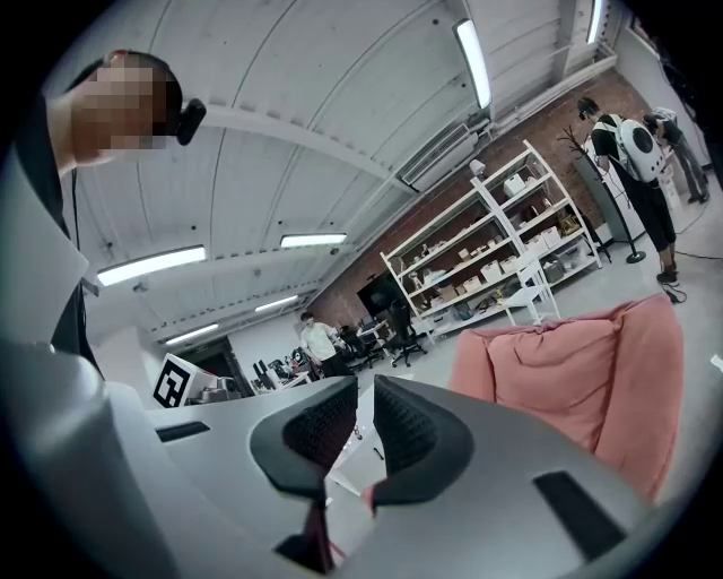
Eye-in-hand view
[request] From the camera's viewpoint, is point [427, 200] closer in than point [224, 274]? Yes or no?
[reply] No.
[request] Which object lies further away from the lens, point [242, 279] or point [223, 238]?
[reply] Point [242, 279].
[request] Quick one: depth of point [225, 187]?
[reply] Around 155 cm.
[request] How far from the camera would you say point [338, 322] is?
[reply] Around 665 cm.
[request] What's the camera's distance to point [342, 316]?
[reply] Around 638 cm.
